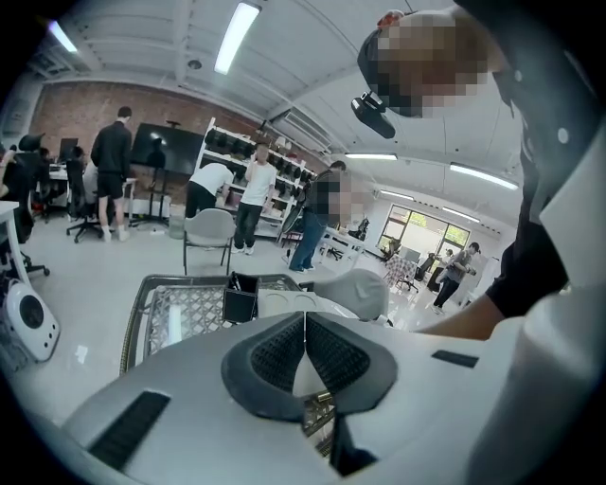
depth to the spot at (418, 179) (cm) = 324.4
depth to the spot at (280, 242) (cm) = 339.8
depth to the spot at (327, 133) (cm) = 275.6
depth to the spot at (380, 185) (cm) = 459.7
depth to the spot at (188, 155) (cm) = 182.5
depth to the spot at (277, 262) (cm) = 243.2
